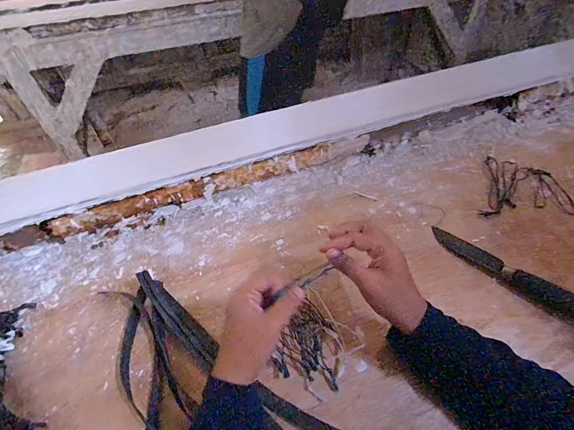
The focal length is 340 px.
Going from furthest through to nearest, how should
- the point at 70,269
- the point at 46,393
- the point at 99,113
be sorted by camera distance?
the point at 99,113, the point at 70,269, the point at 46,393

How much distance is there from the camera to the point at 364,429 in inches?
13.83

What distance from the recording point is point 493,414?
346 millimetres

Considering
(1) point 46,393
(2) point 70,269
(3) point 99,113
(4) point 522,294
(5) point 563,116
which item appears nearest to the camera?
(1) point 46,393

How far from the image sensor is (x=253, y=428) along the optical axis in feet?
1.158

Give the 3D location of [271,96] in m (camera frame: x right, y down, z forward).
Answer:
(-0.052, -0.413, 1.163)

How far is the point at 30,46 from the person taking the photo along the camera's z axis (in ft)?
3.522

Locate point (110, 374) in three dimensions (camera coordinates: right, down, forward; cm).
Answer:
(-21.0, 19.0, 40.0)

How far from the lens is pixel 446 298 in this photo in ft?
1.449

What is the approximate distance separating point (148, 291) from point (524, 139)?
2.382 feet

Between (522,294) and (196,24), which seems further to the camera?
(196,24)

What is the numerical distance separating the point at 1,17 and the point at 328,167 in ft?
3.910

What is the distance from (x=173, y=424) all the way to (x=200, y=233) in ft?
0.870

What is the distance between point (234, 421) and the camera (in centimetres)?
35.6

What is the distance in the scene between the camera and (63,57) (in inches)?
44.14

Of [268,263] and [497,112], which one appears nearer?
[268,263]

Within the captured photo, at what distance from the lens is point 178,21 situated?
115.3cm

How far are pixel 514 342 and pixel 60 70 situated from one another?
4.726ft

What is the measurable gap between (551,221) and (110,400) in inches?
26.14

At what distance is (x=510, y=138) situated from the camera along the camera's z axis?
65.5 centimetres

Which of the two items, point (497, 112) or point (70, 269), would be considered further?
point (497, 112)

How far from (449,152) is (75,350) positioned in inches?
26.47

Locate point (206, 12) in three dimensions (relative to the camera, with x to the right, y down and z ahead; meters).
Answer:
(-0.281, -0.709, 1.172)
